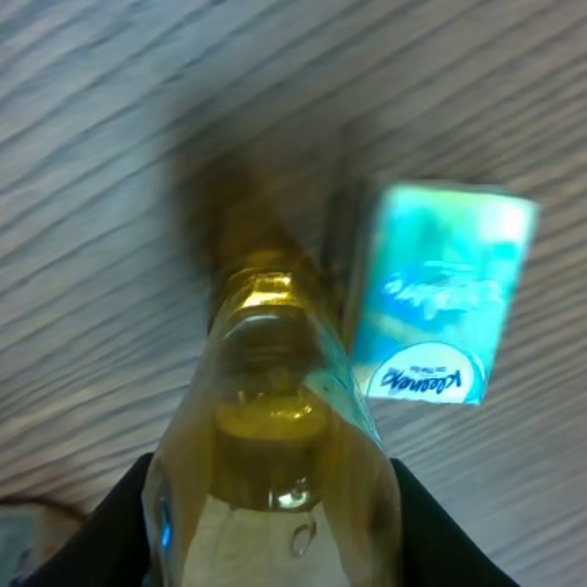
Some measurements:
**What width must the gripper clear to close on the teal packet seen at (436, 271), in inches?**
2.0 inches.

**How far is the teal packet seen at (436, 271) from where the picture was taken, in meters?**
0.169 meters.

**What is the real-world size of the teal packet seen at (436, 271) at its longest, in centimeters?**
7.4 centimeters.

